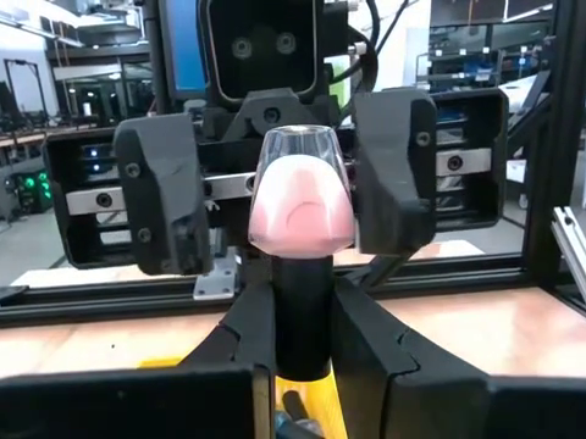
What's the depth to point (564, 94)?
~17.7 inches
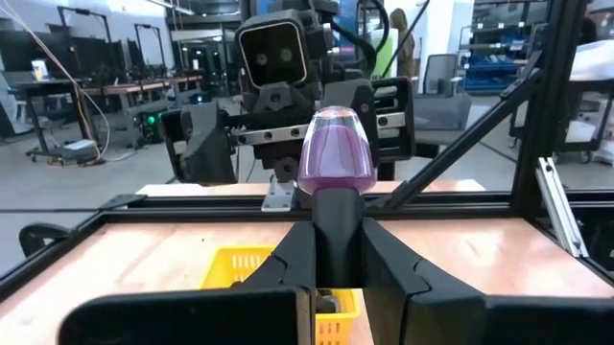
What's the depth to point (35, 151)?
~143.7 inches
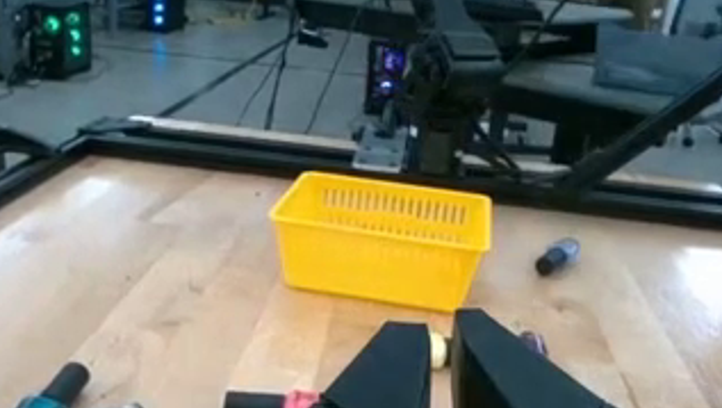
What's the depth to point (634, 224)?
~28.5 inches
